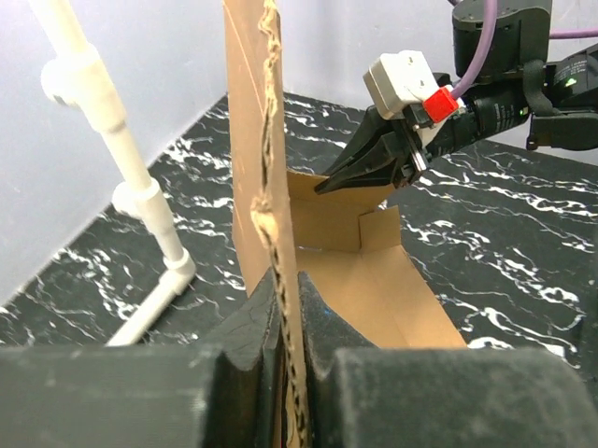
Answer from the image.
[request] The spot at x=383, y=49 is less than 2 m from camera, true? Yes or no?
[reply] yes
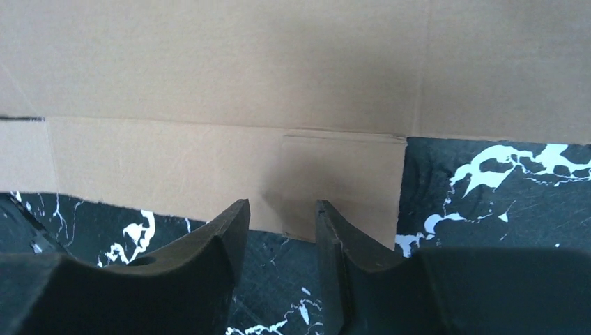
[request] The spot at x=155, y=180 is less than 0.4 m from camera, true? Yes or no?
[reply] yes
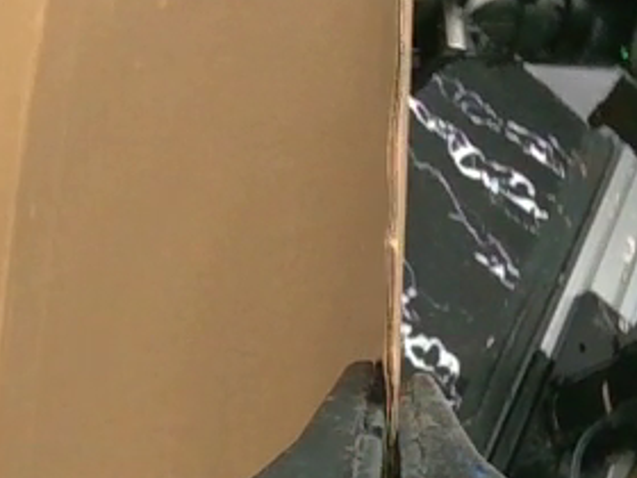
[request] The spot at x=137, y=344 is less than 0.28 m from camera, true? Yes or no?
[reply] yes
